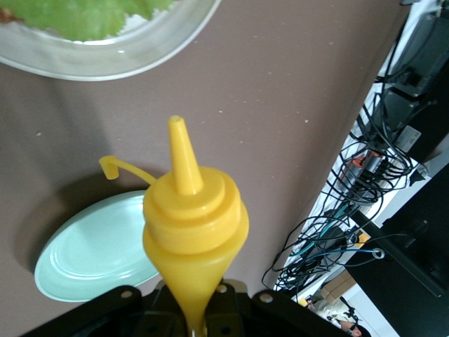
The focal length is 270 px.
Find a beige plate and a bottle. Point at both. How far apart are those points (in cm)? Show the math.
Beige plate: pixel (105, 66), depth: about 19.6 cm
Bottle: pixel (193, 217), depth: about 8.9 cm
Gap in the image plane: about 11.9 cm
Depth gap = 19.6 - 8.9 = 10.7 cm
Total distance = sqrt(gap in the image plane^2 + depth gap^2) = sqrt(11.9^2 + 10.7^2) = 16.0 cm
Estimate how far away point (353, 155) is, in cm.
63.2
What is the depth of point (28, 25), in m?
0.155
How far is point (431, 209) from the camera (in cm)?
76.2
